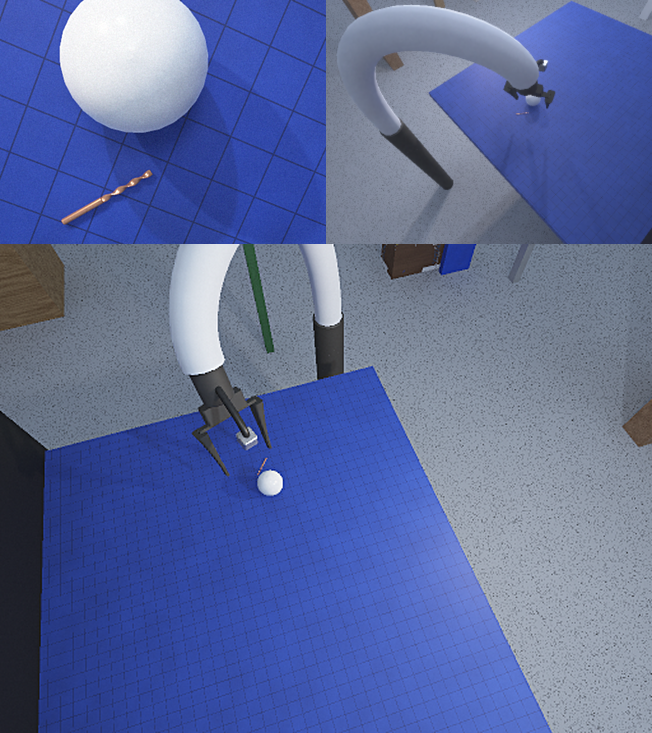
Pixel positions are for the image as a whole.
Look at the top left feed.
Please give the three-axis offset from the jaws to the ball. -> Left by 0.010 m / up by 0.040 m / forward by 0.031 m.
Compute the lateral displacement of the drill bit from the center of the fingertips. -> Left by 0.034 m.
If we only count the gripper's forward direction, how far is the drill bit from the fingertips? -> 0.057 m.
